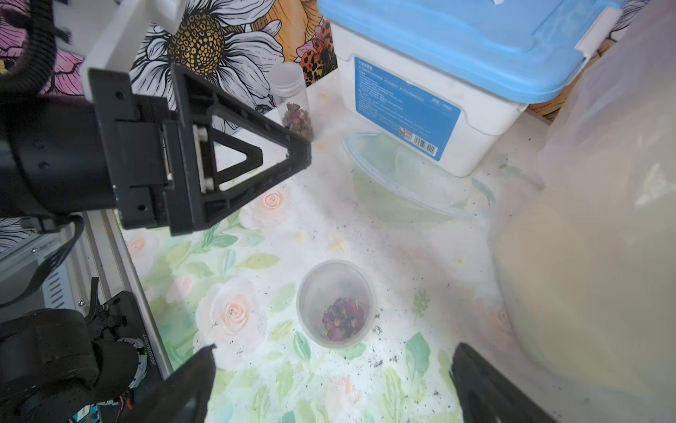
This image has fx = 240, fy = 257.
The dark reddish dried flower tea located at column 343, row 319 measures 54 millimeters across.
